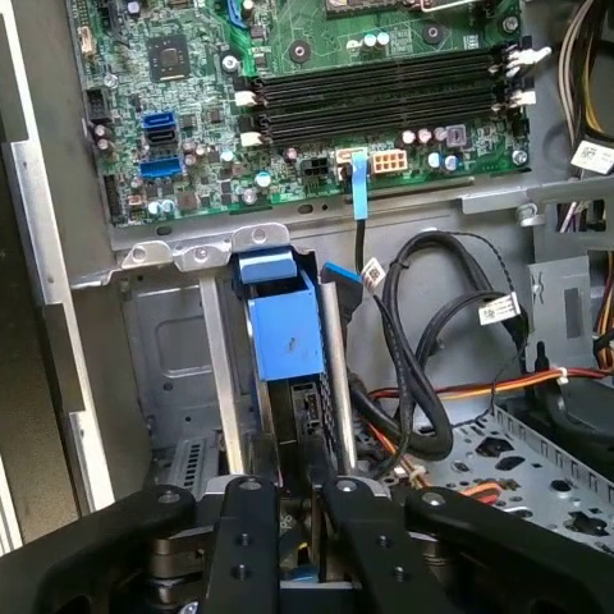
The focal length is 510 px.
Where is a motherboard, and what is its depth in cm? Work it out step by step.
Pixel: (229, 105)
Edges: (89, 114), (525, 70)
Span in pixels = √((525 − 89)² + (114 − 70)²) = 438 px
Physical span ≈ 24.2 cm
Depth = focal length × physical span ÷ span in pixels = 510 × 24.2 ÷ 438 = 28.2 cm
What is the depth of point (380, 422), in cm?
21.5
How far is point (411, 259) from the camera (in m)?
0.314
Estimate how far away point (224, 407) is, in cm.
16.6
